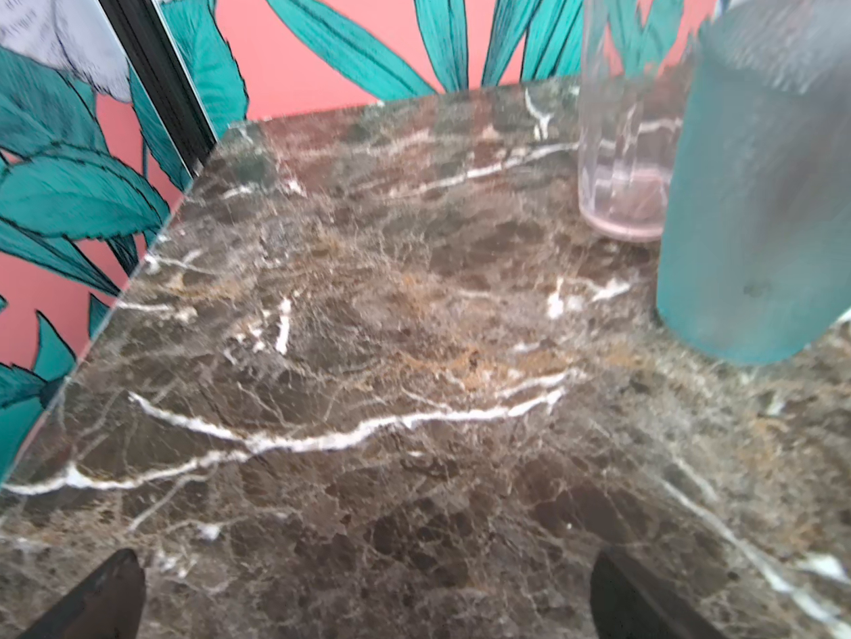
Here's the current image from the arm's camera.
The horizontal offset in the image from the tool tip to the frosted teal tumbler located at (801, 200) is 5.0 in to the right.
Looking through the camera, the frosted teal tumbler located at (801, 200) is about 5.2 in away.
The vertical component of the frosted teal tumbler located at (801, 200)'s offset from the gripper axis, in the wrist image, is 2.2 in up.
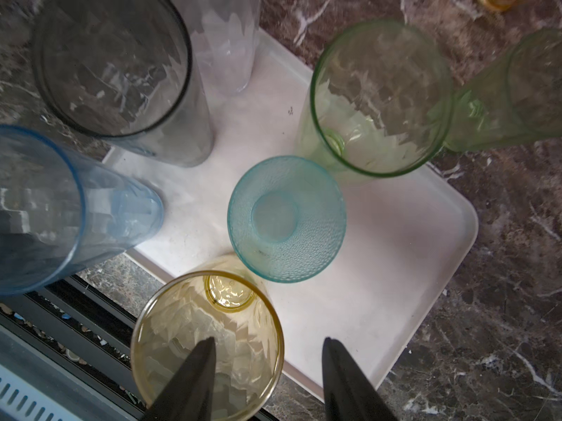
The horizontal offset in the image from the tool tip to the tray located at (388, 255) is 5.5 in to the right.
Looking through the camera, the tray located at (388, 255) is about 10.9 in away.
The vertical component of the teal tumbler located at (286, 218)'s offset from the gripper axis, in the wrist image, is 0.7 in up.
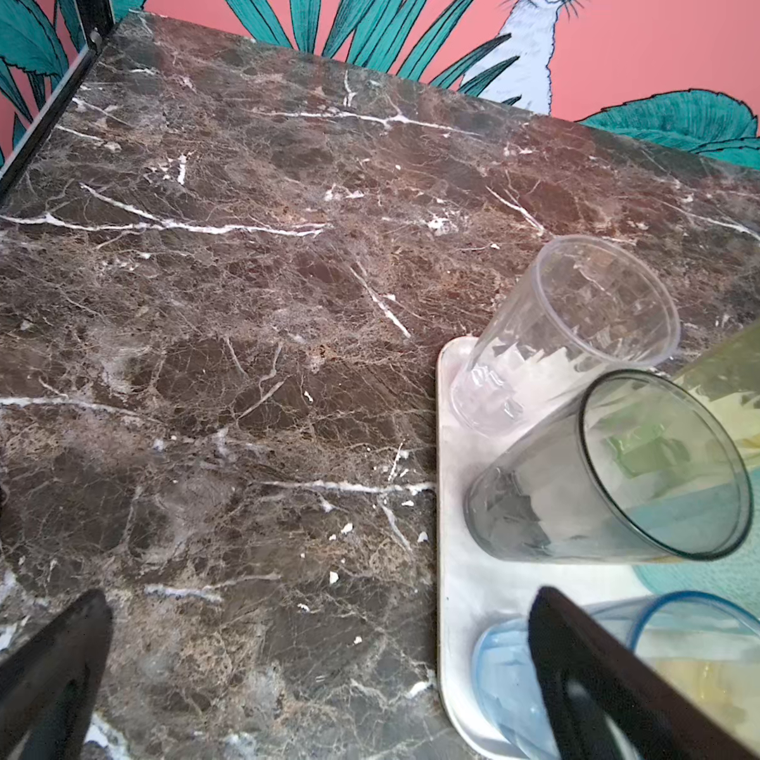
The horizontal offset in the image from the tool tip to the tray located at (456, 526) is 4.0 in to the right.
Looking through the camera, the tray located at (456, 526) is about 12.1 in away.
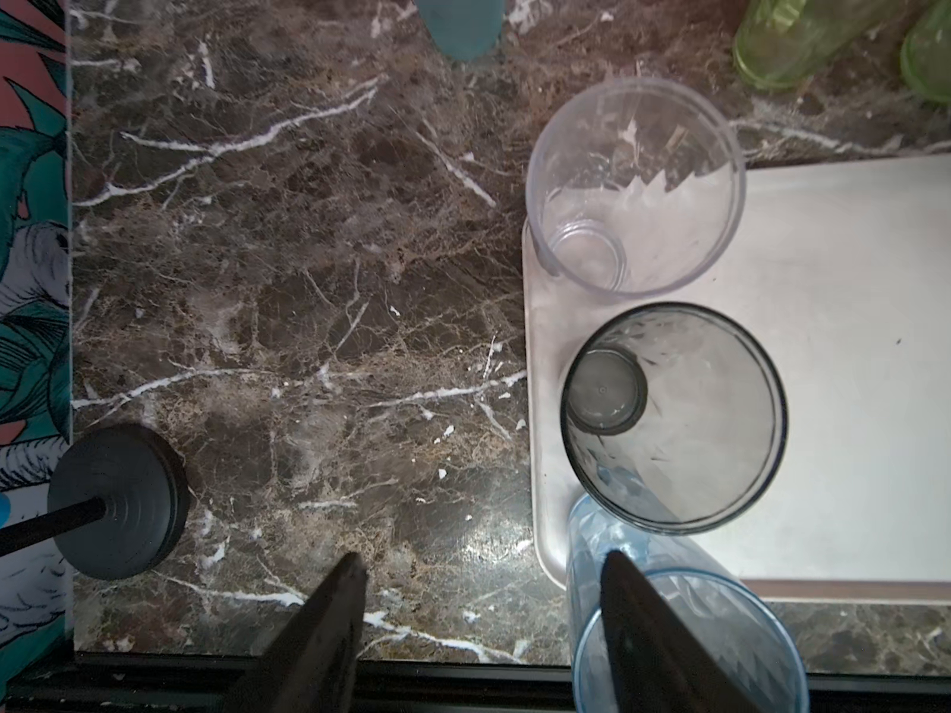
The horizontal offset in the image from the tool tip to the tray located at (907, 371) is 11.3 in to the right.
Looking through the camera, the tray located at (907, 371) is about 10.6 in away.
